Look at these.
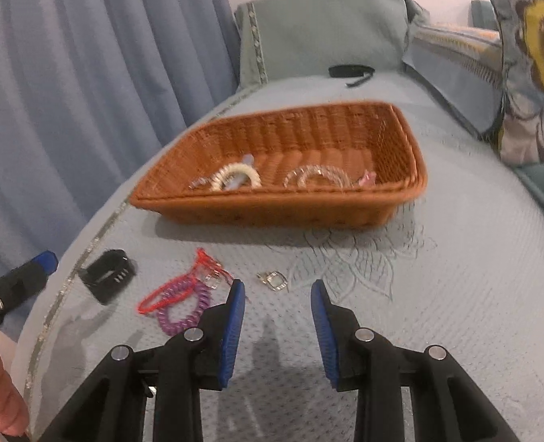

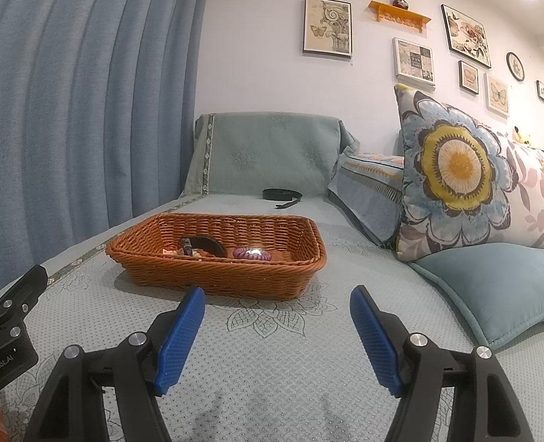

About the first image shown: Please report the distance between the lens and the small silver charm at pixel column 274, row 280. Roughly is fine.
around 19 cm

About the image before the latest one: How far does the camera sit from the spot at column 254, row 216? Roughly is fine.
around 22 cm

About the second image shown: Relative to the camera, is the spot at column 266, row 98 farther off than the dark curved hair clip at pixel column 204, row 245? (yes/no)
yes

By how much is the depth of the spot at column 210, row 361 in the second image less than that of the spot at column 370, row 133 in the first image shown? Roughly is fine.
9 cm

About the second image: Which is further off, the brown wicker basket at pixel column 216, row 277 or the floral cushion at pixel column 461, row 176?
the floral cushion

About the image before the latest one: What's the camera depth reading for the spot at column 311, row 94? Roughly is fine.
around 62 cm

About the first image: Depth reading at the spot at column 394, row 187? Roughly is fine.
around 15 cm

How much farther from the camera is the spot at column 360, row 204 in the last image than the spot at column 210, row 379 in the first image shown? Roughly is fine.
69 cm

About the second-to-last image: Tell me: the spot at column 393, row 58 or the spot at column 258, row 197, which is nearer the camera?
the spot at column 258, row 197

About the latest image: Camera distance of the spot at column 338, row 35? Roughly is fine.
around 117 cm

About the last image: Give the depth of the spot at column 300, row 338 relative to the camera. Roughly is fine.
around 23 cm

